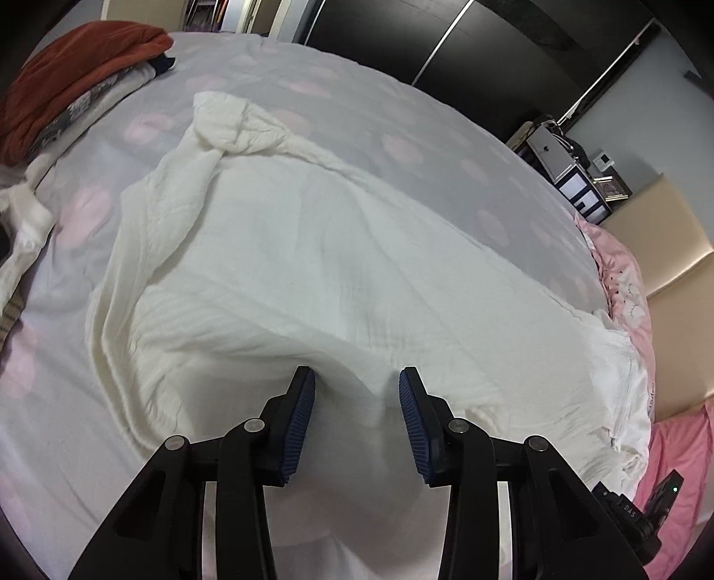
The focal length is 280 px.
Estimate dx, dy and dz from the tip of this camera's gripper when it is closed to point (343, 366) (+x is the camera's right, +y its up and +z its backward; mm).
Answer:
(-8, -5, -33)

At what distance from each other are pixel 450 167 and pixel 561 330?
0.325 metres

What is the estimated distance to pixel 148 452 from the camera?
0.110 meters

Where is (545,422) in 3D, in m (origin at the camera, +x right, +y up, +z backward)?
(0.229, -0.147, -0.252)

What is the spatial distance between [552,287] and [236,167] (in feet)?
1.620

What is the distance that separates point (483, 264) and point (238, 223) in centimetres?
27.8

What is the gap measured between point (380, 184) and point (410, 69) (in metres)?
1.527

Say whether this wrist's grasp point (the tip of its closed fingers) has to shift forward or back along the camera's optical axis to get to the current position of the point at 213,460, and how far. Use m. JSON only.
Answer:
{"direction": "back", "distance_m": 0.067}

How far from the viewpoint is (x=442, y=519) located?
0.160 metres

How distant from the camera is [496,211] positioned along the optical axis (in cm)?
40.6

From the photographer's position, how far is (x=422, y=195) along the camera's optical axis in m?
0.326

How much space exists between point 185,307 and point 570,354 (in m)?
0.494

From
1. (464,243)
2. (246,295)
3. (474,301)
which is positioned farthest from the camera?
(464,243)

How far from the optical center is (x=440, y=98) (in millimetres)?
1266

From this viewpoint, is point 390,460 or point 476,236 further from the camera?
point 476,236

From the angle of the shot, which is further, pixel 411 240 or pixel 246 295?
pixel 411 240

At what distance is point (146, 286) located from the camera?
144mm

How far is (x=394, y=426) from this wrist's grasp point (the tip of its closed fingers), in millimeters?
67

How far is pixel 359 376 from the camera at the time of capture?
6.47 inches

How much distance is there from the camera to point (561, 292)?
40.0 centimetres

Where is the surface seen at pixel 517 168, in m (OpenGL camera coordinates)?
(0.458, 0.380, -0.619)

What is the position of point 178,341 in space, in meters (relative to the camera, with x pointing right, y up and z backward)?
(-0.110, -0.025, -0.142)

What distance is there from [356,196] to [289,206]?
0.071 m

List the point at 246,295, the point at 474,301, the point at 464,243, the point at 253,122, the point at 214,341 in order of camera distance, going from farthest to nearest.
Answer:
the point at 464,243 > the point at 474,301 > the point at 253,122 > the point at 246,295 > the point at 214,341

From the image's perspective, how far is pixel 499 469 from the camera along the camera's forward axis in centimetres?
6.3

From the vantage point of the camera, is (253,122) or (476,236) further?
(476,236)

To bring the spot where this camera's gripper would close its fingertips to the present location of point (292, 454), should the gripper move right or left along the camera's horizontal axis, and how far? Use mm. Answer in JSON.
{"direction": "left", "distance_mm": 20}
